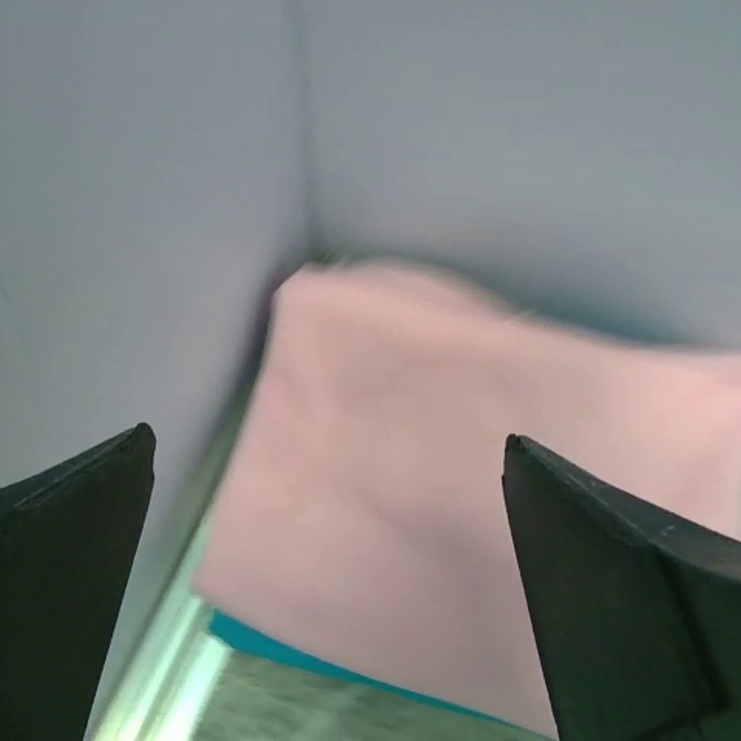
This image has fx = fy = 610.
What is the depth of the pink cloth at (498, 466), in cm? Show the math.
Actual size ~ 19.8 cm
Endpoints: (437, 696), (537, 320)
Size in the image = sqrt((537 - 437)**2 + (696 - 320)**2) = 389 px
Distance from the camera = focal length * actual size / size in the image = 610 * 19.8 / 389 = 31.0 cm
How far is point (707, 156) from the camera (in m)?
0.233
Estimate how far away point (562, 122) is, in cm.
25.1
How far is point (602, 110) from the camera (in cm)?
24.0
